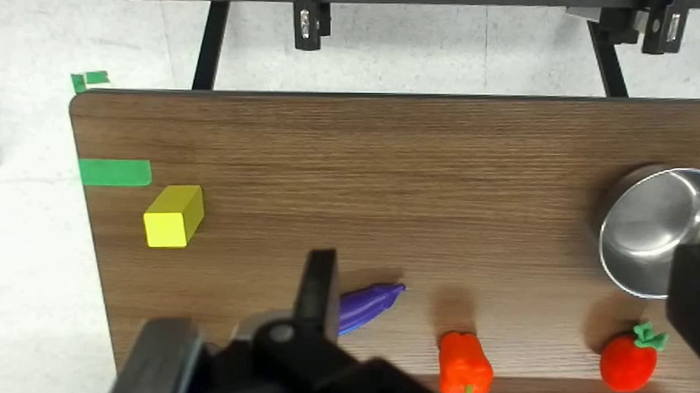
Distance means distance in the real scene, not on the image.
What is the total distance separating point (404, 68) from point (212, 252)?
681 millimetres

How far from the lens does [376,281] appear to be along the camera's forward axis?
569mm

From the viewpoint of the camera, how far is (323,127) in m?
0.508

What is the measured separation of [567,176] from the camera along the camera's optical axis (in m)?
0.518

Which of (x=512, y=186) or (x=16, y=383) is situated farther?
(x=16, y=383)

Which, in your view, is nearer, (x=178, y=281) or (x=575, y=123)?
(x=575, y=123)

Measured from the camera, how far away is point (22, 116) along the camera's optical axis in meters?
1.224

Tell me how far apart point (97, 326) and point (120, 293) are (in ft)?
3.024

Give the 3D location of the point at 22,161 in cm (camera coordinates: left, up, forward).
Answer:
(64.0, 6.7, 126.2)

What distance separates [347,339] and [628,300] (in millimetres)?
273

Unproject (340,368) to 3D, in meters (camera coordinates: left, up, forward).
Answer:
(0.001, -0.028, 0.100)

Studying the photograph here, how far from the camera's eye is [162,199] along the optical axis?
0.505 metres

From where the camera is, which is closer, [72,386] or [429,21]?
[429,21]

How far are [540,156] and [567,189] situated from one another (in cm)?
4.2

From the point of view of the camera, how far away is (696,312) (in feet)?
0.467

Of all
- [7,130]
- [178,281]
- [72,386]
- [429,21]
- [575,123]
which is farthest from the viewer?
[72,386]

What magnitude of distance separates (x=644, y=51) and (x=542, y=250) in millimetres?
192

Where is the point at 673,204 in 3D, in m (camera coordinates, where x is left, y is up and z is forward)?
(-0.288, -0.007, 0.523)

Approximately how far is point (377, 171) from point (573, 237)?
0.623ft

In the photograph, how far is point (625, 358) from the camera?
1.787ft

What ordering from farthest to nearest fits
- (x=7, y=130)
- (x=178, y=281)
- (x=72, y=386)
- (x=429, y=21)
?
(x=72, y=386) → (x=7, y=130) → (x=429, y=21) → (x=178, y=281)

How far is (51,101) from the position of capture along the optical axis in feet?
3.971

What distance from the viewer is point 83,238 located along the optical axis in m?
1.323
